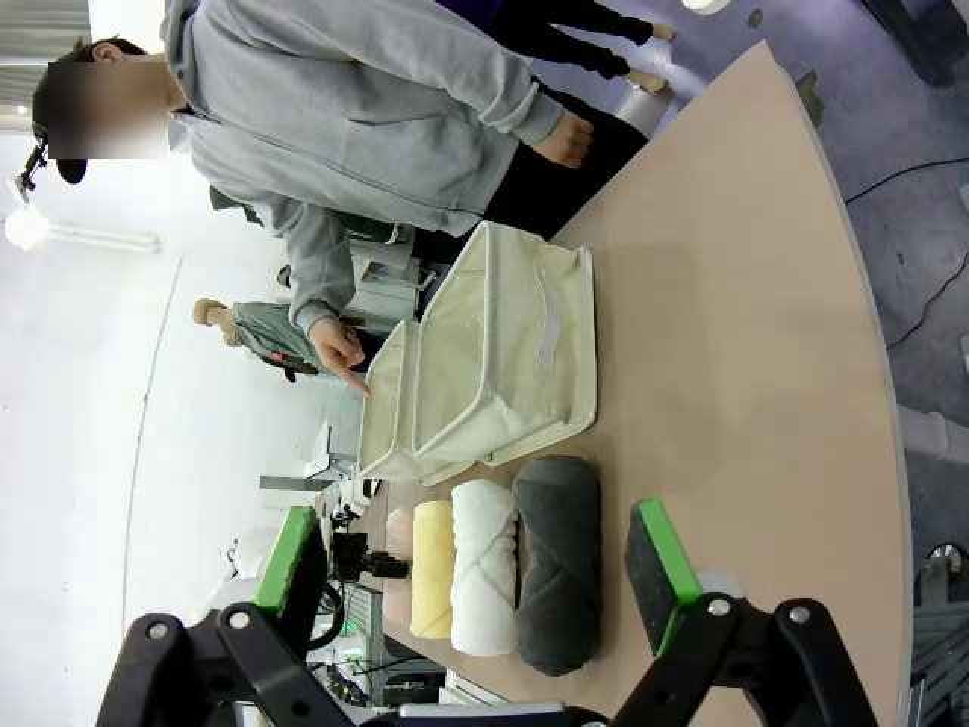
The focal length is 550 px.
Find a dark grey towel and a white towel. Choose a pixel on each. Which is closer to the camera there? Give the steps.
Dark grey towel: pixel (556, 491), depth ~ 50.7 cm
White towel: pixel (486, 515), depth ~ 64.0 cm
Depths: 50.7 < 64.0
Answer: dark grey towel
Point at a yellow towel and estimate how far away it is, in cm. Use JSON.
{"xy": [432, 568], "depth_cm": 78.8}
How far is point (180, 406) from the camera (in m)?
5.09
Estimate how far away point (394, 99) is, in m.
0.66
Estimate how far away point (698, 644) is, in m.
0.08
